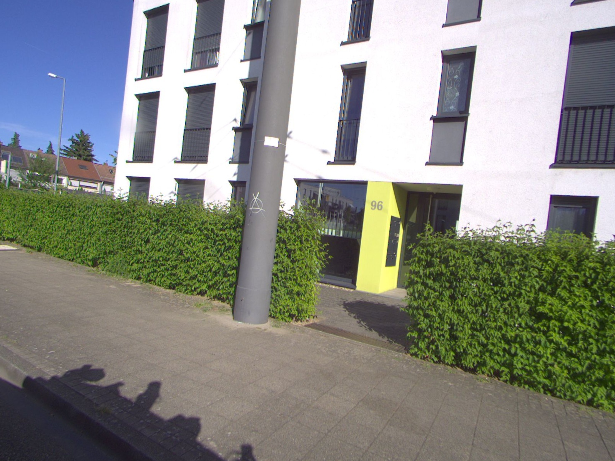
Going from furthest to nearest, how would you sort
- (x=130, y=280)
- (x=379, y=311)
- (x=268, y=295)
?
(x=130, y=280), (x=379, y=311), (x=268, y=295)

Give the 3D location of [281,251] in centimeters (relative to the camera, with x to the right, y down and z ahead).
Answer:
(-41, 31, 586)

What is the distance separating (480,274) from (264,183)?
2.96 metres

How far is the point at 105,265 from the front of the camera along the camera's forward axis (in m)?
8.07

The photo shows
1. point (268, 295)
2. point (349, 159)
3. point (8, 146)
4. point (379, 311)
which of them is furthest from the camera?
point (8, 146)

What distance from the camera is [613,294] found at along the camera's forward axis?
12.4 feet

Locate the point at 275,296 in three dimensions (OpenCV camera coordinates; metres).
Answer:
(-0.49, 0.98, 5.80)

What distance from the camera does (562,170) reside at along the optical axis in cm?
699

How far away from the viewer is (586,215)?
275 inches

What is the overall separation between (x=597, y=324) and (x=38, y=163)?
2274 inches

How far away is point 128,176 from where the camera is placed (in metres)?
13.4

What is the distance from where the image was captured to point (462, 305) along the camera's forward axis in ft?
14.5

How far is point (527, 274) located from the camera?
4126mm

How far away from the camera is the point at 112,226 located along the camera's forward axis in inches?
308

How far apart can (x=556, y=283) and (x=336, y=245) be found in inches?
353

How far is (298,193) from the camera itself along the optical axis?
10.1 meters

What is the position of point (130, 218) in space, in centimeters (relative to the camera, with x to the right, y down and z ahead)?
(-358, -22, 754)

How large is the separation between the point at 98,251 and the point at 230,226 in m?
3.88

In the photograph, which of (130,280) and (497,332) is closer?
(497,332)

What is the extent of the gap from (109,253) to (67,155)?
83.5 meters

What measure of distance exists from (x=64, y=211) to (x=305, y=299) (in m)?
6.76

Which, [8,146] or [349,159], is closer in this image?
[349,159]
